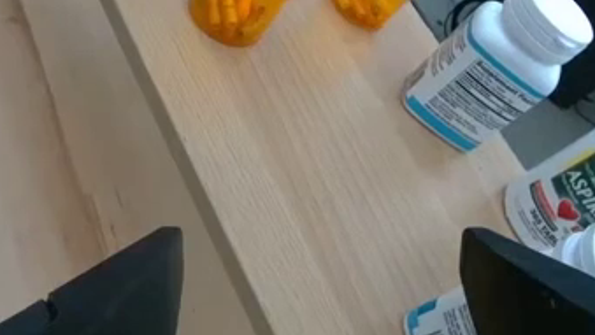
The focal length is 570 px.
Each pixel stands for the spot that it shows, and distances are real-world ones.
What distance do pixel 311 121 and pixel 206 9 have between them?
2.71 inches

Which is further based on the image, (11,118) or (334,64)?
(11,118)

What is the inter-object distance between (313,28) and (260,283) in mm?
149

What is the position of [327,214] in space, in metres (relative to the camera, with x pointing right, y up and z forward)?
(0.012, -0.019, 0.232)

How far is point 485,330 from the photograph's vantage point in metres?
0.10

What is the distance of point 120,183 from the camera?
36.2cm

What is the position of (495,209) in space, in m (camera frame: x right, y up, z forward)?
(0.100, -0.021, 0.293)

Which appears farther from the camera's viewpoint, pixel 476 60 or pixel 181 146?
pixel 476 60

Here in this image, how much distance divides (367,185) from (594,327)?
0.18 m

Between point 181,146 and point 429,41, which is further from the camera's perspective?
point 429,41

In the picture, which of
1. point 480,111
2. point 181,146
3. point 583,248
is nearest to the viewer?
point 583,248

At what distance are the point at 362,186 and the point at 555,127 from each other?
243.3 centimetres

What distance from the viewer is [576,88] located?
2.49m

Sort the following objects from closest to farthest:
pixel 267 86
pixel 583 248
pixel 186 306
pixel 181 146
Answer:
pixel 583 248
pixel 181 146
pixel 267 86
pixel 186 306

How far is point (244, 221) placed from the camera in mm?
211

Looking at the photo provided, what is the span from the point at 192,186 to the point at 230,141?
0.03 metres

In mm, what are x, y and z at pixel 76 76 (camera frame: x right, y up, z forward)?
(-153, 63, 384)

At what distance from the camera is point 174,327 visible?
97mm

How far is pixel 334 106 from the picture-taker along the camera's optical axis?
0.27 metres

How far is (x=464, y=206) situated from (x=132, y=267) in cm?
22.3

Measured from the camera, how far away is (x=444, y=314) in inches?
8.24

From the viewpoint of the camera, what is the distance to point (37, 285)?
307 mm

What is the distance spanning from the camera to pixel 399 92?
1.000 ft
